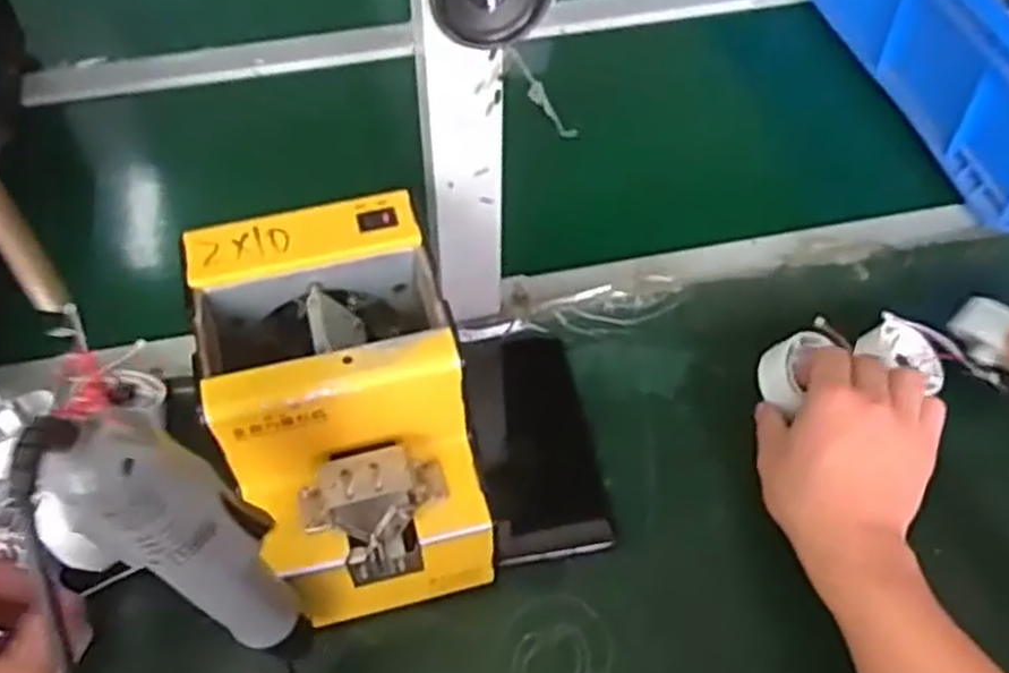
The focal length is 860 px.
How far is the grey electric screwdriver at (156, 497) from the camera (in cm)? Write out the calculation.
Opposite edges: (55, 408), (301, 635)
True size across the line of sight ≈ 13.1 cm
Apparent size = √((301 - 55)² + (635 - 408)²) = 335 px
Depth = focal length × true size / apparent size = 860 × 13.1 / 335 = 33.6 cm
